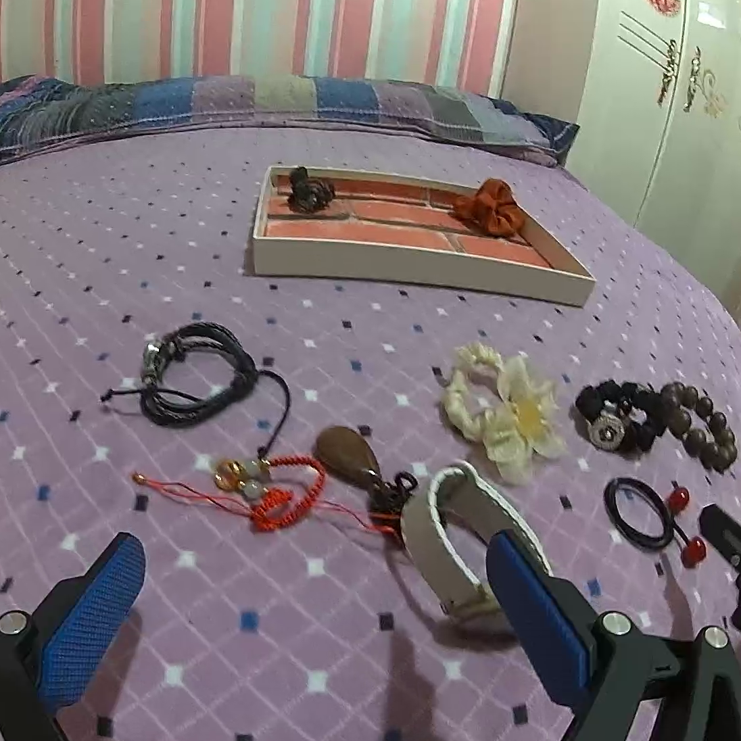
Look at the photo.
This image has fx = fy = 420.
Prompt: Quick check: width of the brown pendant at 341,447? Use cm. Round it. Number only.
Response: 2

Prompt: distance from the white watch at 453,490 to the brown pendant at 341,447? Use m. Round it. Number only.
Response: 0.06

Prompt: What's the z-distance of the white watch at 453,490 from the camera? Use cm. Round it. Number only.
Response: 17

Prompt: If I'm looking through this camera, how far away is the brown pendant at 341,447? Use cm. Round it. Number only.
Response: 20

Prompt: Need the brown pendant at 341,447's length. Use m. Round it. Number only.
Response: 0.04

